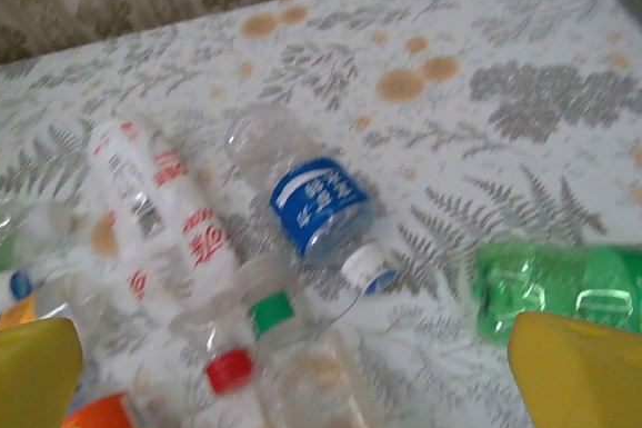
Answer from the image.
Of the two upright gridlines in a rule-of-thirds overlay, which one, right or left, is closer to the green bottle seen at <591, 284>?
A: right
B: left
A
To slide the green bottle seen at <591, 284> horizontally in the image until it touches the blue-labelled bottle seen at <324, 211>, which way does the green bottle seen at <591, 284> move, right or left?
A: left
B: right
A
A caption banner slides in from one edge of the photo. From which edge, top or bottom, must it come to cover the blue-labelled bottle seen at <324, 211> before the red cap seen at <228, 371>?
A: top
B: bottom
A
